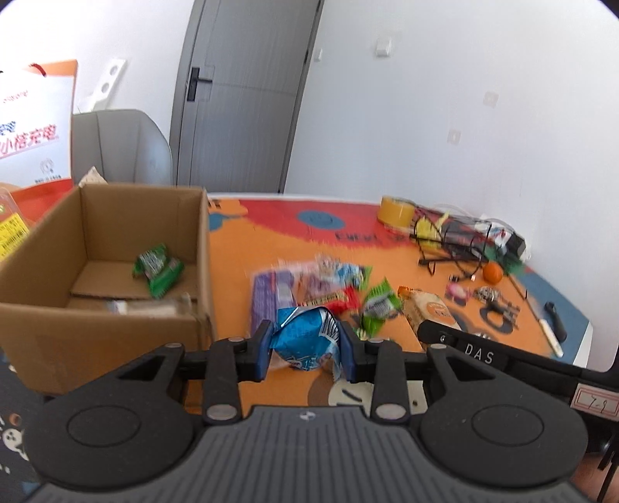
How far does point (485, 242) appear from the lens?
0.685 meters

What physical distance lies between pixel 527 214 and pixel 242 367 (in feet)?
2.835

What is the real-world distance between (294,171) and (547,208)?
5.468 feet

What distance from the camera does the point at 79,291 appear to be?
0.228 meters

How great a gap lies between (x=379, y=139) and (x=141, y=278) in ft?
3.868

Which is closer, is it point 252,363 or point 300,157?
point 252,363

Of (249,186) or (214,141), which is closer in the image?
(214,141)

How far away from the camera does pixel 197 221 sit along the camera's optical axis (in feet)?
0.948

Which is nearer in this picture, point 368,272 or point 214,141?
point 368,272

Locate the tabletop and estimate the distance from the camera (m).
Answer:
(271, 240), 0.434 m

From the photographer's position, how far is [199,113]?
159.4 cm

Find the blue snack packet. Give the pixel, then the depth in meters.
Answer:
(307, 337), 0.131 meters

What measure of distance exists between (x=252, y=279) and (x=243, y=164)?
1.773 meters

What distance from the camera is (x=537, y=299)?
457 millimetres

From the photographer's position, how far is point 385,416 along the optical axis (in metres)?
0.058

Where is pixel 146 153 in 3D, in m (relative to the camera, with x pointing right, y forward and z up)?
(-0.529, 0.798, 0.349)

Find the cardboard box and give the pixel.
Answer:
[105, 310]

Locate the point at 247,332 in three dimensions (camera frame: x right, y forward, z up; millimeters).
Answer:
(-56, 261, -68)

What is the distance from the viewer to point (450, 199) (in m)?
0.890

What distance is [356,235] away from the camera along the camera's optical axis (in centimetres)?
52.1
